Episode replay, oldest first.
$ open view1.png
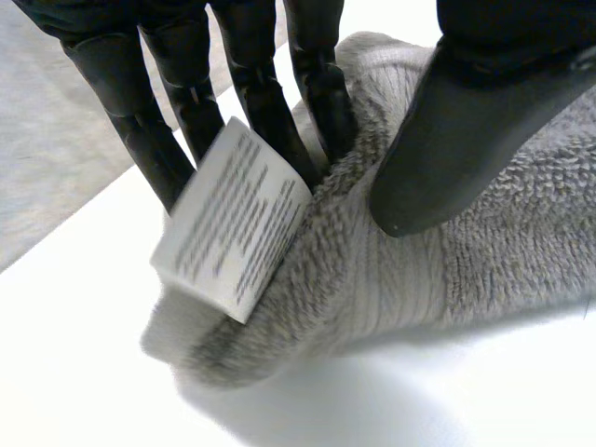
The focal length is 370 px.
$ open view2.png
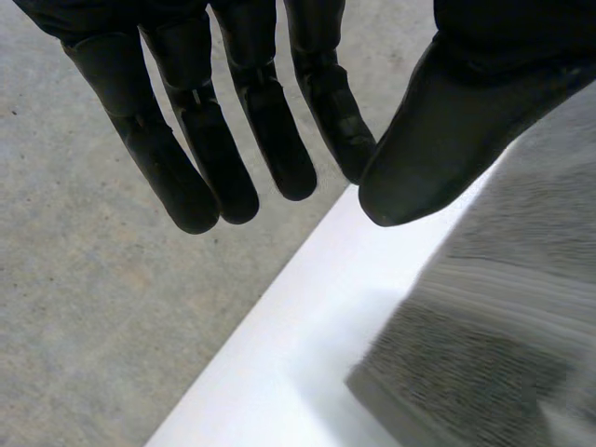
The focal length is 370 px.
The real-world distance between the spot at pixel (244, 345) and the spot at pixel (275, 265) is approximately 13.0 centimeters.
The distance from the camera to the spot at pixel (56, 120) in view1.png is 46.3 centimeters.
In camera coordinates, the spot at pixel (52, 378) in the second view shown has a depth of 43.2 centimeters.
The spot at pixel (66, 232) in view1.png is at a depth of 45.5 centimeters.
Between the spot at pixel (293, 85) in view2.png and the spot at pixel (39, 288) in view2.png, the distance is 42.8 centimeters.
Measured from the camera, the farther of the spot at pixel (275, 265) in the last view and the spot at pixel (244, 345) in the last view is the spot at pixel (275, 265) in the last view.
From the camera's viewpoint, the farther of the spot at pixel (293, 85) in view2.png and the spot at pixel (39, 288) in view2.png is the spot at pixel (293, 85) in view2.png.
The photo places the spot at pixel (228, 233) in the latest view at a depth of 50.7 centimeters.
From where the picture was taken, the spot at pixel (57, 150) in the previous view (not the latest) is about 46.8 centimeters away.
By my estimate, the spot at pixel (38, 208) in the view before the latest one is 46.3 centimeters from the camera.
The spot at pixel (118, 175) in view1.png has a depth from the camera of 52.4 centimeters.
